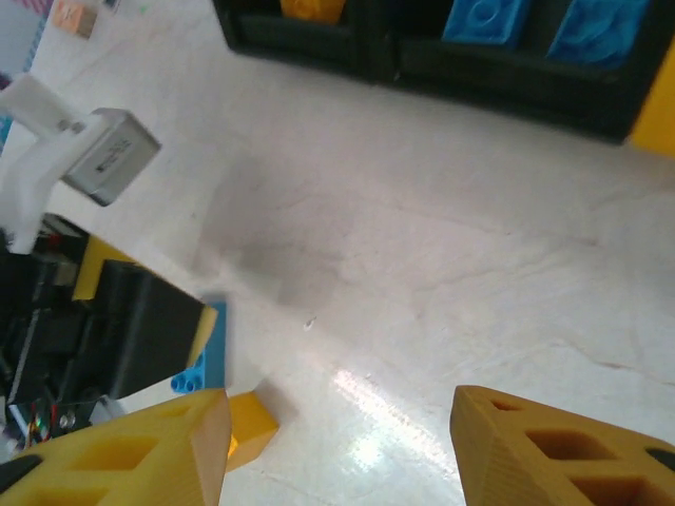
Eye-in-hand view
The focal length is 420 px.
Question: Measure how far the surface at (229, 376) and the surface at (264, 161) are from each other. Round it.
Answer: 15cm

Question: Tell me the distance between the surface at (209, 396) and the surface at (493, 49). Round it.
Answer: 17cm

Question: What's the range from the camera to the surface at (264, 161)? Round it.
Answer: 29cm

Question: Tell me: the surface at (493, 49) or the surface at (229, 376), which is nearer the camera?
Answer: The surface at (493, 49)

